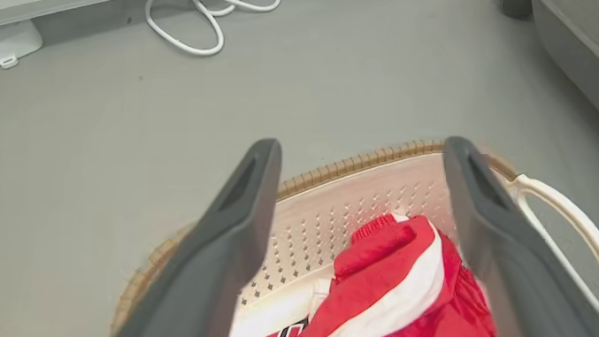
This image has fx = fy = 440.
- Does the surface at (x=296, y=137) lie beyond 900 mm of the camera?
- no
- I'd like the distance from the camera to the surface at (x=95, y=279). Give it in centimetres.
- ~44.9 cm
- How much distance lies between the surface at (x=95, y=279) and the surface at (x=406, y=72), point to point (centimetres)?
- ~42.2 cm
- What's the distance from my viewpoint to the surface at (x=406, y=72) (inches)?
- ~22.3 in
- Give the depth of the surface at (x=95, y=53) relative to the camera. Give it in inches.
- ~23.6 in
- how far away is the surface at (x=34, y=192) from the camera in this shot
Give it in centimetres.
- ~49.9 cm
